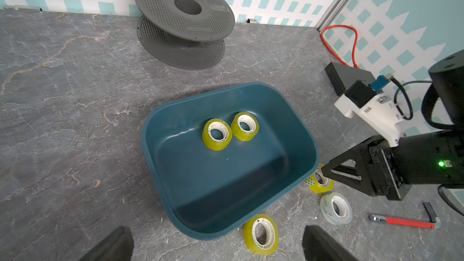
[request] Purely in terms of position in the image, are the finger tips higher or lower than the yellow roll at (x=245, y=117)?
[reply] lower
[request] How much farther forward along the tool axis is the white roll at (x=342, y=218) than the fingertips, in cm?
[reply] 14.3 cm
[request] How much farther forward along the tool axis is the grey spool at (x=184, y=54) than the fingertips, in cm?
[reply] 35.4 cm
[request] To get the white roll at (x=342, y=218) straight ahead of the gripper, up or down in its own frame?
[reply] down
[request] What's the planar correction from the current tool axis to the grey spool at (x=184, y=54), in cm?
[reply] 6.3 cm to the left, then 5.9 cm up
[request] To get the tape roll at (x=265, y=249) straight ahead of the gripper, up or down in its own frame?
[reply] down
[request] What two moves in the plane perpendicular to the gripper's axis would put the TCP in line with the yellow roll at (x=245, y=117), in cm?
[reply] 5.7 cm to the right, then 3.4 cm down
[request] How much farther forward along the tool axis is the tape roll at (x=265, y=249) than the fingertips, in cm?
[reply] 8.4 cm
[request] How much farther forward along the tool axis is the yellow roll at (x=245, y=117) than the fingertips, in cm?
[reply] 24.6 cm
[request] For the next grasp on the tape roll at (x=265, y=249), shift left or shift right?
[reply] right
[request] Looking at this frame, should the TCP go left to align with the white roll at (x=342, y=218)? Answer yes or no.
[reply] no
